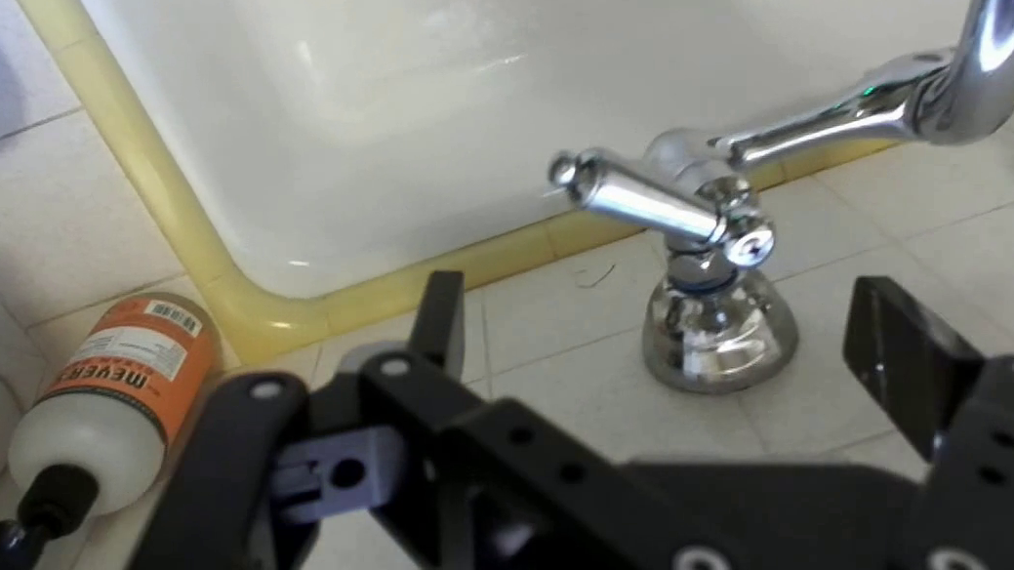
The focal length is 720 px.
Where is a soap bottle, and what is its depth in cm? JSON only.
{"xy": [98, 429], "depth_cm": 33.7}
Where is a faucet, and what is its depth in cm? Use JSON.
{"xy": [939, 98], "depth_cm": 27.0}
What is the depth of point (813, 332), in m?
0.328
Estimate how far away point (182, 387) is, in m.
0.390
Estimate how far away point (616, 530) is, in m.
0.073
